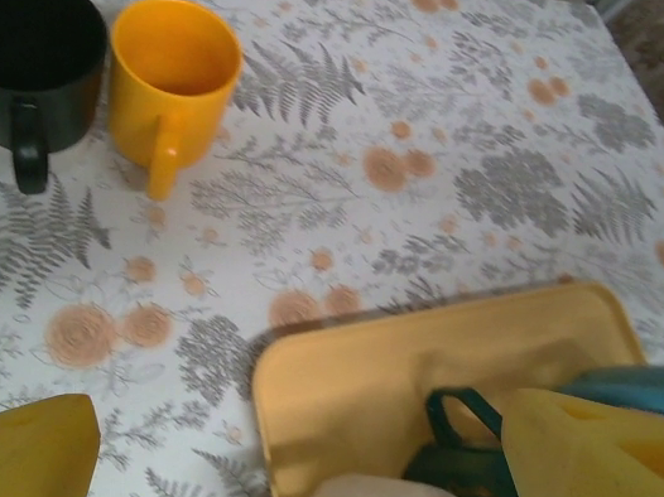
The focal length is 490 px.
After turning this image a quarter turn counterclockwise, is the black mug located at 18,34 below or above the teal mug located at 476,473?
below
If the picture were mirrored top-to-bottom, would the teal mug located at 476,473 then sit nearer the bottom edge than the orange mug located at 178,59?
no
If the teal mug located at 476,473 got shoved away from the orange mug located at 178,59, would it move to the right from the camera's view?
yes
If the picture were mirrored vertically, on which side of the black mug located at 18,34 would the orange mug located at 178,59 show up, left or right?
right
